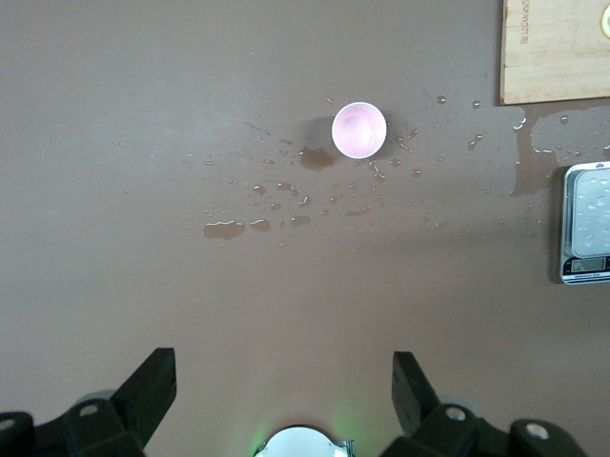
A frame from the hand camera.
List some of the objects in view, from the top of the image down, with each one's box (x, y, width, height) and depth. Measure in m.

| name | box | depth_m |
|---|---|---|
| wooden cutting board | [500, 0, 110, 104] | 0.549 |
| pink cup | [332, 102, 55, 57] | 0.585 |
| digital kitchen scale | [559, 162, 51, 123] | 0.586 |

